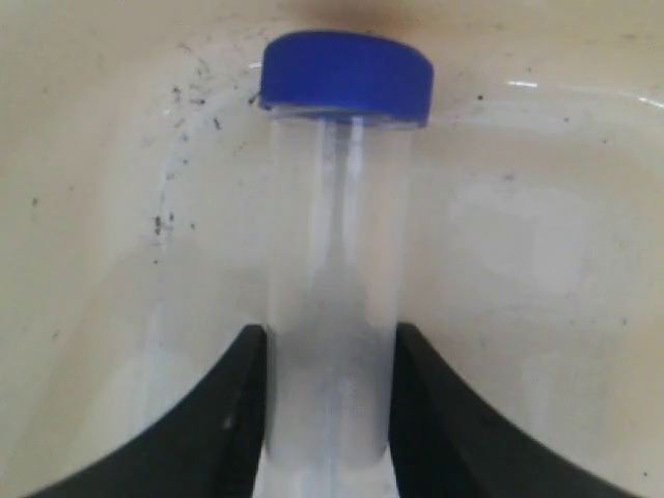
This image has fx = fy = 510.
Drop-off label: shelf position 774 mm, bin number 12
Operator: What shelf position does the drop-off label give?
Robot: The label gives a shelf position of 774 mm.
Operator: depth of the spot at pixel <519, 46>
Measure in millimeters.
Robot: 106 millimeters
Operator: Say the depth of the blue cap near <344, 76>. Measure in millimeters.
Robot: 81 millimeters
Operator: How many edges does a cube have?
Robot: Twelve edges
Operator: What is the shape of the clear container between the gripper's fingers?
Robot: A long cylinder
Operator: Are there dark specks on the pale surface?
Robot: Yes, there are dark specks scattered on the surface.
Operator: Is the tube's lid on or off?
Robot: The lid is on the tube.
